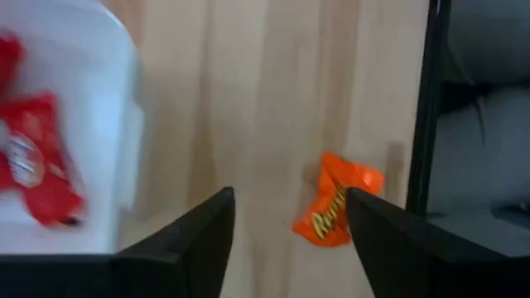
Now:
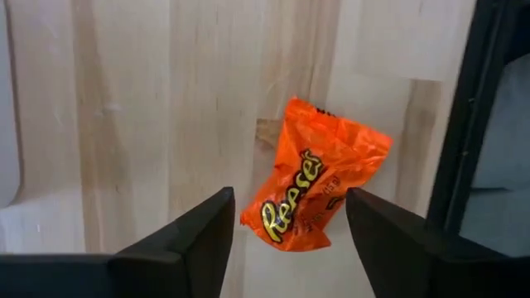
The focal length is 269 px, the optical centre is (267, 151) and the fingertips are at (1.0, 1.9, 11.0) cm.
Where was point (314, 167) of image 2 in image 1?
[343, 192]
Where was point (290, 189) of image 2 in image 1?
[331, 205]
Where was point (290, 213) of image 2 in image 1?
[332, 220]
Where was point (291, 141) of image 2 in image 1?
[329, 178]
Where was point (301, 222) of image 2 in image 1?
[338, 225]
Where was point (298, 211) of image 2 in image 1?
[337, 218]
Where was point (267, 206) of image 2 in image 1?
[316, 217]
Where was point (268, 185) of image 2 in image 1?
[315, 204]
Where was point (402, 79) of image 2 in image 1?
[384, 143]
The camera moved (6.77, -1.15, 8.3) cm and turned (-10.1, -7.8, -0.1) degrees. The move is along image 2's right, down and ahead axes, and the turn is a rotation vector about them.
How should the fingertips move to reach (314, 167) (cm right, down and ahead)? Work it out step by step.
Match in image 1: (343, 192)
Lens distortion: small
With the camera's turn undone = (343, 192) rotated by (10.1, 7.8, 0.1) degrees = (383, 145)
Parallax in x = 383 − 314 = 69 px
Pixels from centre = 383 − 267 = 116 px
Depth = (focal length × move right − pixels from centre × move ahead) ÷ parallax = (269 × 6.77 − 116 × 8.3) ÷ 69 = (1821.13 − 962.8) ÷ 69 = 858.33 ÷ 69 = 12.4 cm
Right of the camera = (x − centre x) × depth ÷ focal length = (314 − 267) × 12.4 ÷ 269 = 2.2 cm
Down from the camera = (y − centre y) × depth ÷ focal length = (167 − 151) × 12.4 ÷ 269 = 0.7 cm
From the fingertips = (right, down, depth) − fingertips = (2.2, 0.7, 12.4) − (1.0, 1.9, 11.0) = (1.2, -1.2, 1.4) cm
Between the fingers? no
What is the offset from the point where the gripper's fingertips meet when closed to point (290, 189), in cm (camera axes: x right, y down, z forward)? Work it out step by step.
Match in image 1: (331, 205)
Lens distortion: small
With the camera's turn undone = (331, 205) rotated by (10.1, 7.8, 0.1) degrees = (370, 158)
Parallax in x = 370 − 290 = 80 px
Pixels from centre = 370 − 267 = 103 px
Depth = (focal length × move right − pixels from centre × move ahead) ÷ parallax = (269 × 6.77 − 103 × 8.3) ÷ 80 = (1821.13 − 854.9) ÷ 80 = 966.23 ÷ 80 = 12.1 cm
Right of the camera = (x − centre x) × depth ÷ focal length = (290 − 267) × 12.1 ÷ 269 = 1.0 cm
Down from the camera = (y − centre y) × depth ÷ focal length = (189 − 151) × 12.1 ÷ 269 = 1.7 cm
From the fingertips = (right, down, depth) − fingertips = (1.0, 1.7, 12.1) − (1.0, 1.9, 11.0) = (0.0, -0.2, 1.1) cm
Between the fingers? maybe
